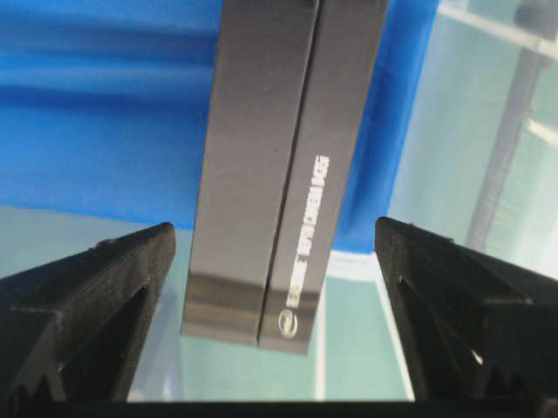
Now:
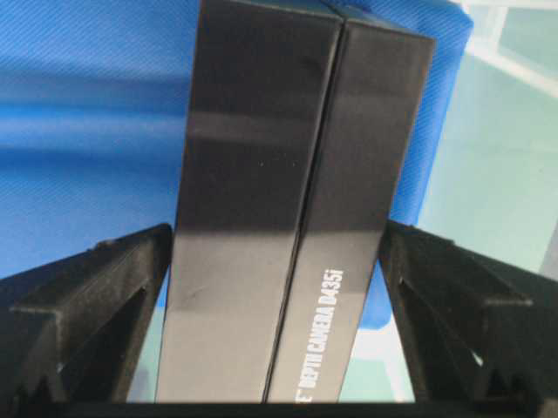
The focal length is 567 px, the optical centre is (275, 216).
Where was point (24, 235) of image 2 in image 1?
[70, 168]
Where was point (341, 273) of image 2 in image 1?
[328, 160]
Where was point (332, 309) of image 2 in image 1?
[322, 187]
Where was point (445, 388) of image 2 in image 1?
on the gripper
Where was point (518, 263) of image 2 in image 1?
[486, 197]
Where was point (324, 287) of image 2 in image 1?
[316, 169]
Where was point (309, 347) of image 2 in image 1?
[304, 220]
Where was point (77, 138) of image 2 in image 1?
[117, 83]
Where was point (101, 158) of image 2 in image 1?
[136, 101]
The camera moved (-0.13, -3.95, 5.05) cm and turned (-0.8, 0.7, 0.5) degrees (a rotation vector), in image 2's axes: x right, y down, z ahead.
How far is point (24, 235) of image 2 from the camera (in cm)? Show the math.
Same point in image 1: (70, 168)
Lens distortion: small
Without the rotation = (70, 168) rotated by (0.8, -0.7, -0.5) degrees = (61, 162)
Shift in y = 162 - 235 = -73 px
Pixels from centre = 162 - 216 = -54 px
Depth = (focal length * move down - pixels from centre * move ahead) / shift = (567 * (-3.95) - (-54) * 5.05) / (-73) = (-2239.65 - (-272.7)) / (-73) = -1966.95 / (-73) = 26.9 cm
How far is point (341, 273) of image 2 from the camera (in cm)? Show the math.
Same point in image 1: (328, 160)
Lens distortion: small
Without the rotation = (328, 160) rotated by (0.8, -0.7, -0.5) degrees = (321, 152)
Shift in y = 152 - 273 = -121 px
Pixels from centre = 152 - 216 = -64 px
Depth = (focal length * move down - pixels from centre * move ahead) / shift = (567 * (-3.95) - (-64) * 5.05) / (-121) = (-2239.65 - (-323.2)) / (-121) = -1916.45 / (-121) = 15.8 cm
